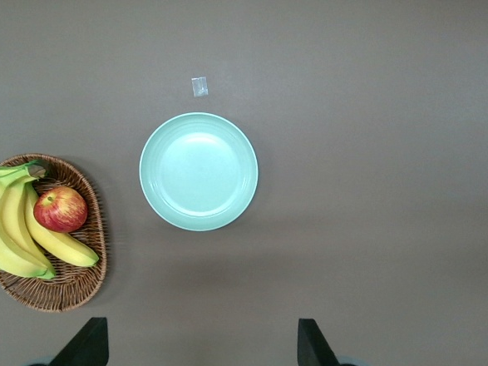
For the TCP to aim directly at the plate at 199,170, the required in-plane correction is 3 cm to the left and 8 cm up.
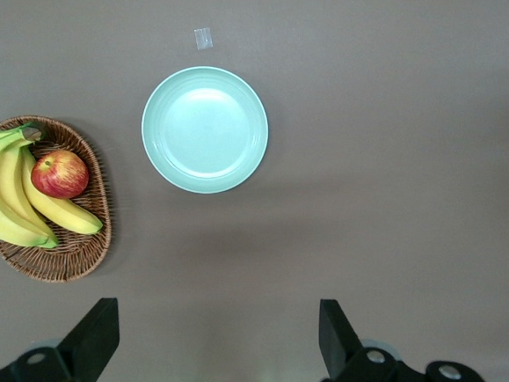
For the TCP to aim directly at the plate at 205,125, the required in-plane correction is 5 cm to the left and 11 cm up.
